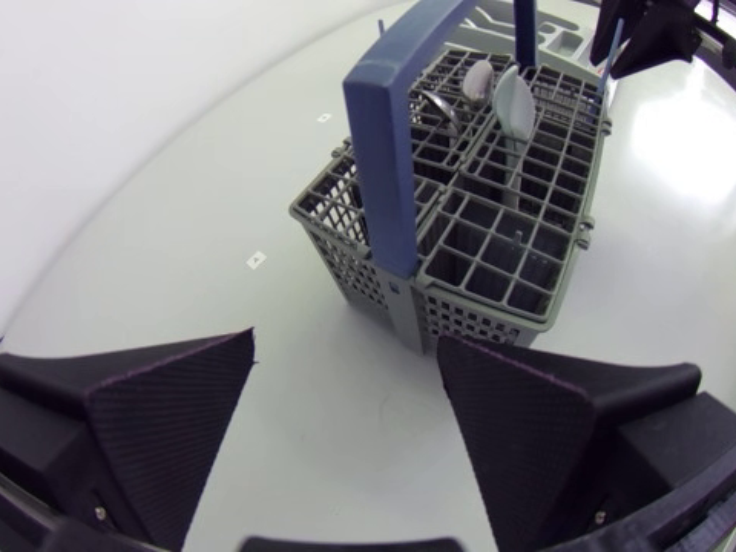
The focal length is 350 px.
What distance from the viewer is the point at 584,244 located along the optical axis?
142 mm

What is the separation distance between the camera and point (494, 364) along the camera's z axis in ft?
0.237

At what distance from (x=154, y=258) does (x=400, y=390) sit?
0.327 metres

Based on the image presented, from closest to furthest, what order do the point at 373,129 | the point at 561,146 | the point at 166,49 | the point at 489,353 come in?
1. the point at 489,353
2. the point at 373,129
3. the point at 561,146
4. the point at 166,49

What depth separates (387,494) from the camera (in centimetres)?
20.6

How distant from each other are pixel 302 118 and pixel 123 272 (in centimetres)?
32.6

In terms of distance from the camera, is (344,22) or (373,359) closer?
(373,359)

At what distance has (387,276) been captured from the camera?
0.523 feet

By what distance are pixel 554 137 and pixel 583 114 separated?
0.040m

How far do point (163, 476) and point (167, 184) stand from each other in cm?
49.7

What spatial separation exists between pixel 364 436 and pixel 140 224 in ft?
1.344

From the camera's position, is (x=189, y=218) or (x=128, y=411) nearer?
(x=128, y=411)

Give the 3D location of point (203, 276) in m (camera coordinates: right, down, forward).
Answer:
(-0.172, 0.003, 0.336)

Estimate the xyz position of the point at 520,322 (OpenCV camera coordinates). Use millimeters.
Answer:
(63, 20, 133)

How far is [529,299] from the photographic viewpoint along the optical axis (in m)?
0.139

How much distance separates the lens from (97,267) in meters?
0.388

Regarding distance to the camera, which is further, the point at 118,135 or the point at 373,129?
the point at 118,135

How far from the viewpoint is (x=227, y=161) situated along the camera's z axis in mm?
435

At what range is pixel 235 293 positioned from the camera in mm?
317

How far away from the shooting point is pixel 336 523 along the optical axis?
199 millimetres

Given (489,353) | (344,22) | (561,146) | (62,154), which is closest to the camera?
(489,353)

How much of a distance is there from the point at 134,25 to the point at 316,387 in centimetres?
59.4

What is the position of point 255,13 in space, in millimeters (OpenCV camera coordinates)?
(-211, -501, 499)
